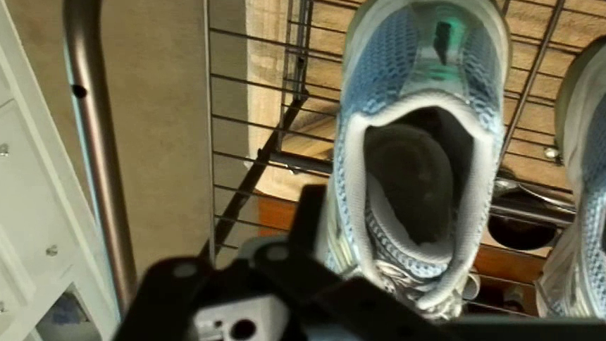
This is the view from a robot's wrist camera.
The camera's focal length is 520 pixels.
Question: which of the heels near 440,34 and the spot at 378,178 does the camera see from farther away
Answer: The spot at 378,178

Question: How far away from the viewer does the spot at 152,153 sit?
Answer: About 1.90 m

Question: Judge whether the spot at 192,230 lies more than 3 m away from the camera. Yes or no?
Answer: No

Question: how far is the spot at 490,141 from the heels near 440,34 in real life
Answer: About 0.05 m

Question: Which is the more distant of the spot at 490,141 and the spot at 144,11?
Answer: The spot at 144,11

